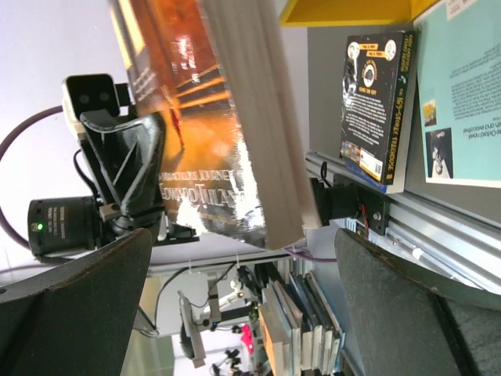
how far till the fingertips are even with the black-and-blue book @ (376, 102)
Give it in mm. Number only.

284

Tell me whether the black-and-blue book @ (376, 102) sits left of the fingers. Answer yes or no.

No.

